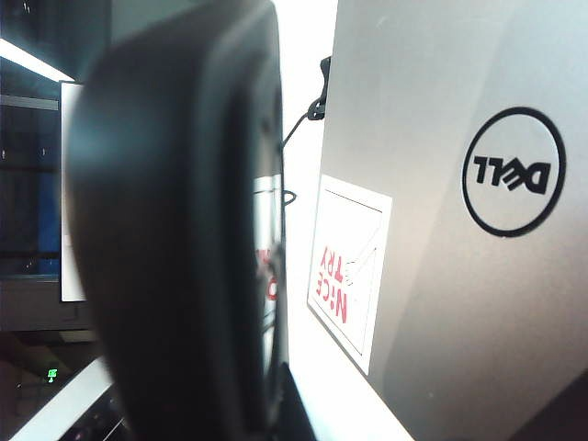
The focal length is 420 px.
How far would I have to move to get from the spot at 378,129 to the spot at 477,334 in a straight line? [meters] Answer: 0.111 meters
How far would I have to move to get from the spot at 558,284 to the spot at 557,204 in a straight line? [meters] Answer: 0.022 meters
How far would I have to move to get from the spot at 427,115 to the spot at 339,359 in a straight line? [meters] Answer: 0.183 meters
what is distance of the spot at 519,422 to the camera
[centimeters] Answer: 12.4 centimeters
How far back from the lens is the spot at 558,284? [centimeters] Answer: 11.3 centimeters
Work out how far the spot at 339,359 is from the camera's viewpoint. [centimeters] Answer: 28.7 centimeters
